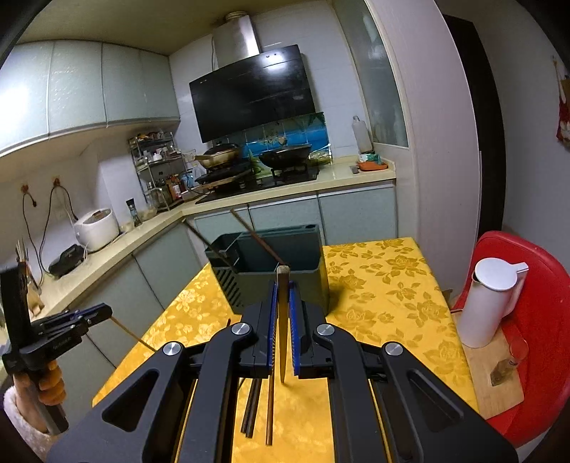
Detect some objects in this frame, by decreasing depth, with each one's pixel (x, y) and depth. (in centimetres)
1. metal spice rack: [148, 172], 133.8 cm
2. black gas stove: [303, 172], 127.5 cm
3. white plastic bottle: [359, 128], 122.8 cm
4. black wok: [284, 157], 112.7 cm
5. dark green plastic basket: [300, 247], 38.0 cm

